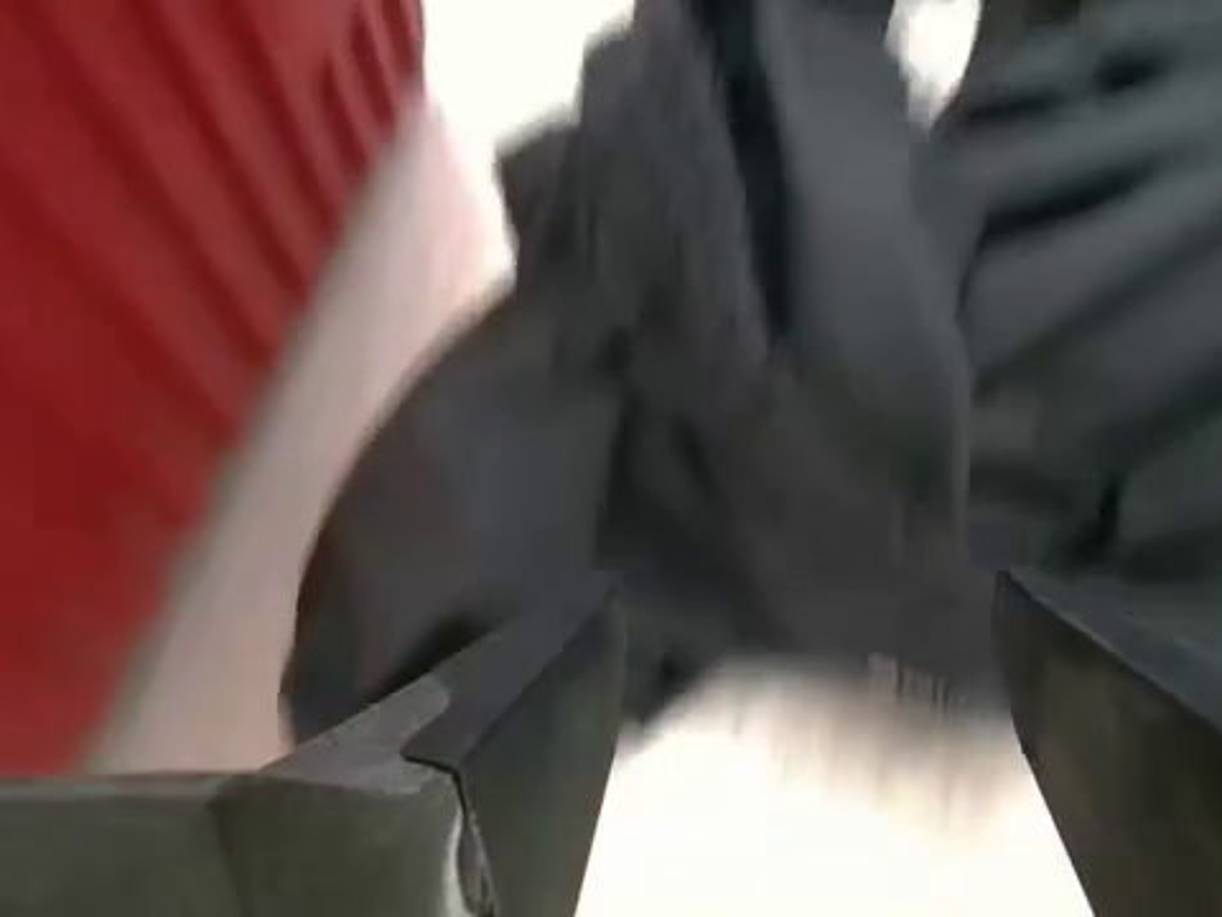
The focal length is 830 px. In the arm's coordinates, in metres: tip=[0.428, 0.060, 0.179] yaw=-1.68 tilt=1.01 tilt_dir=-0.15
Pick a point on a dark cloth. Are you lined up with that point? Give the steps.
Dark cloth: pixel (882, 383)
Where the gripper would land if it went straight down: (734, 877)
Gap right in the picture ≈ 0.024 m
Gap up in the picture ≈ 0.074 m
Picture right, in the arm's axes = (cos(yaw), sin(yaw)) = (cos(-1.68), sin(-1.68)) = (-0.109, -0.994)
Picture up, in the arm's axes = (-sin(yaw), cos(yaw)) = (0.994, -0.109)
Move = gap right * picture right + gap up * picture up = 0.024 * (-0.109, -0.994) + 0.074 * (0.994, -0.109) = (0.071, -0.032) m
Target = tip + move = (0.428, 0.060) + (0.071, -0.032) = (0.499, 0.028) m
Distance to move = sqrt(0.071^2 + (-0.032)^2) = 0.078 m
Lined up (within 0.02 m)? 0.078 >= 0.02, so no
